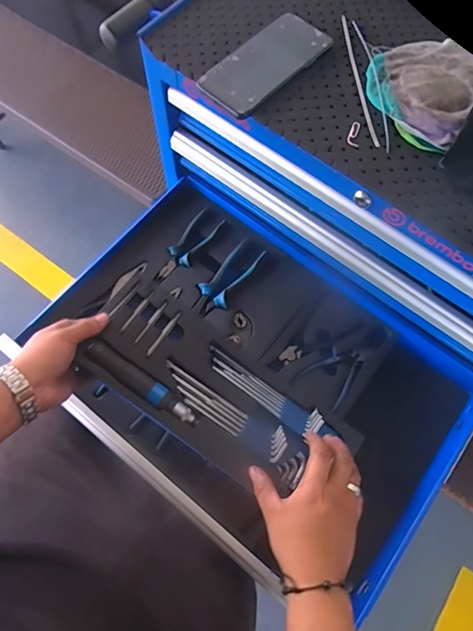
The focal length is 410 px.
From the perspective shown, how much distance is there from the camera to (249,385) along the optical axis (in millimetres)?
550

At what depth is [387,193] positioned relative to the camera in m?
0.442

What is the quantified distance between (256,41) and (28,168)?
1420mm

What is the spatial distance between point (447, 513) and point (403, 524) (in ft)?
2.796

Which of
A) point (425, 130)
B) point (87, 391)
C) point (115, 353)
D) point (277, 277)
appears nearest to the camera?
point (425, 130)

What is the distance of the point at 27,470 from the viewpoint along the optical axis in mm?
499

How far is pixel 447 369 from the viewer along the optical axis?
0.637 meters

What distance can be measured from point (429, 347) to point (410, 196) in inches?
12.01

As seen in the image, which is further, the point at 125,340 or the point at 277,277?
the point at 277,277

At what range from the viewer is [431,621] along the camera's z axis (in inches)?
43.78

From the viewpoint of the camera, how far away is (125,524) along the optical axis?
0.472 metres

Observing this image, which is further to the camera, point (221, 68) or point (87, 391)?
point (87, 391)

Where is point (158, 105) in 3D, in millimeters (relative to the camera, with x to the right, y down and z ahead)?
(-107, -289, 575)

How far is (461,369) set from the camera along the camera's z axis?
0.632m

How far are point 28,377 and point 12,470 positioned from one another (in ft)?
0.467

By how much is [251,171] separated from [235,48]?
0.175m

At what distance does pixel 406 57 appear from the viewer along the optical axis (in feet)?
1.627

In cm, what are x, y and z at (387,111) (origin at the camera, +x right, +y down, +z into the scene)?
(16.8, -22.7, 46.8)

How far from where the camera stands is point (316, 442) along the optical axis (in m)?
0.454

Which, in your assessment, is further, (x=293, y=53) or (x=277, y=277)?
(x=277, y=277)

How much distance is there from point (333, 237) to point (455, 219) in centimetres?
26.1

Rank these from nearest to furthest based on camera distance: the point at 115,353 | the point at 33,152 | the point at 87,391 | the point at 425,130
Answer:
1. the point at 425,130
2. the point at 115,353
3. the point at 87,391
4. the point at 33,152

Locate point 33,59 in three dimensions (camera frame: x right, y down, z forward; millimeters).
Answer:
(-624, -785, 1274)
